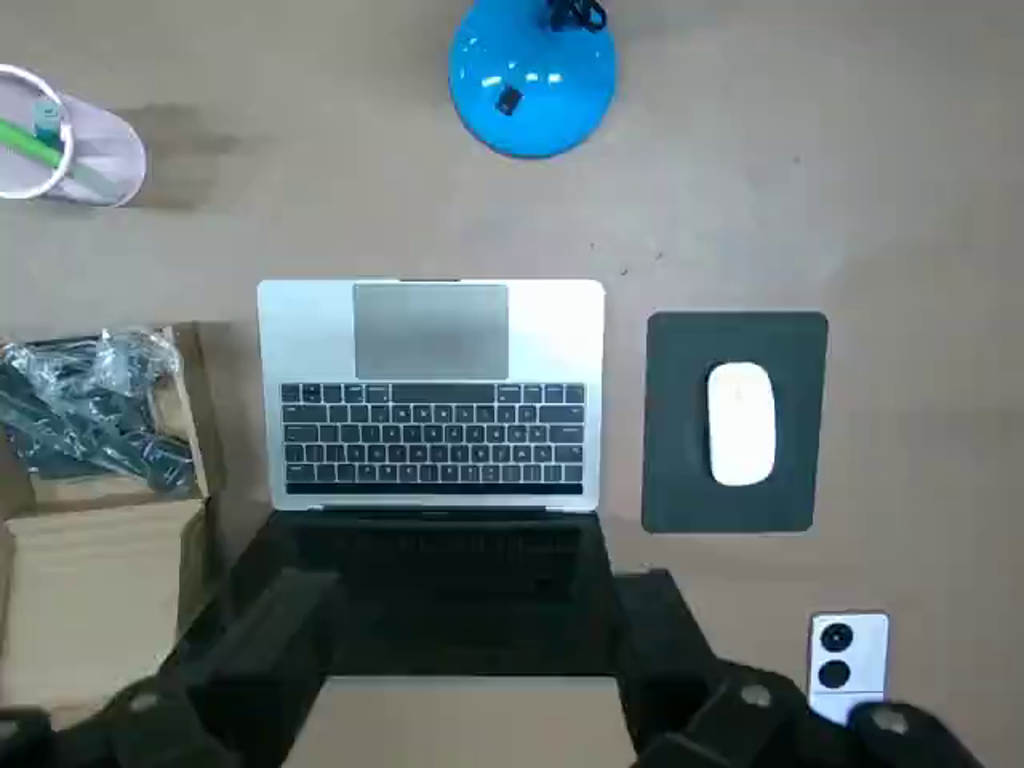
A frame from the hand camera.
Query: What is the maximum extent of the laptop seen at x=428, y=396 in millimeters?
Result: 305
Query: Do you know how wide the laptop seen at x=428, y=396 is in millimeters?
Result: 210
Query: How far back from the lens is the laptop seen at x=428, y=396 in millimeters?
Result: 561
